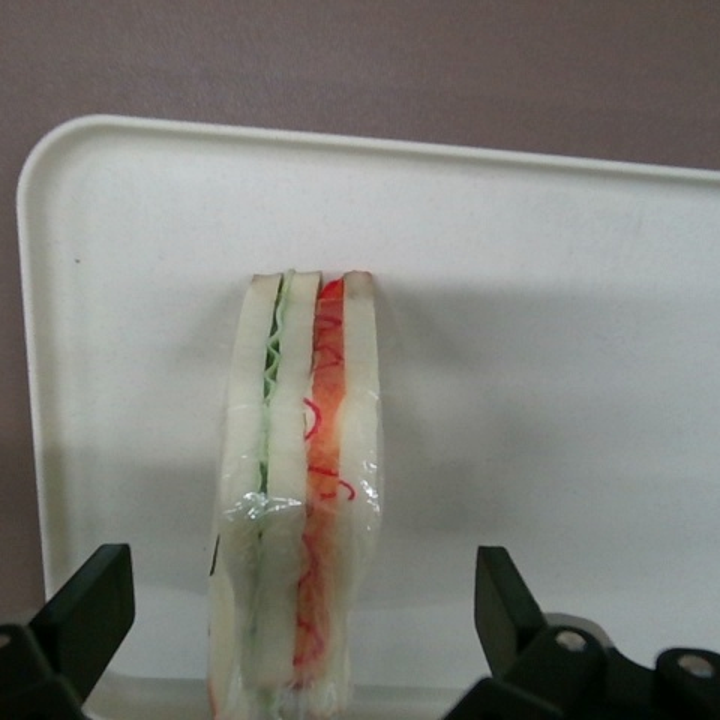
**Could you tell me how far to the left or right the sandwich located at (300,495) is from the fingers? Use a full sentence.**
With respect to the gripper tips, the lateral displacement of the sandwich located at (300,495) is 0.001 metres to the left.

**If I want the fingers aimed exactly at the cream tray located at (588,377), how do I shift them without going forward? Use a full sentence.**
Before approaching the cream tray located at (588,377), the arm must first move 0.112 metres to the right and 0.035 metres up.

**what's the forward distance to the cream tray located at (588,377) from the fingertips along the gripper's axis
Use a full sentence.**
The fingertips would draw level with the cream tray located at (588,377) after a forward move of 0.086 metres.

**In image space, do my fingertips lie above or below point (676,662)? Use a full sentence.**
In the photo, the fingertips are above point (676,662).

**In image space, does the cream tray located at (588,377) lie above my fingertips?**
Yes.

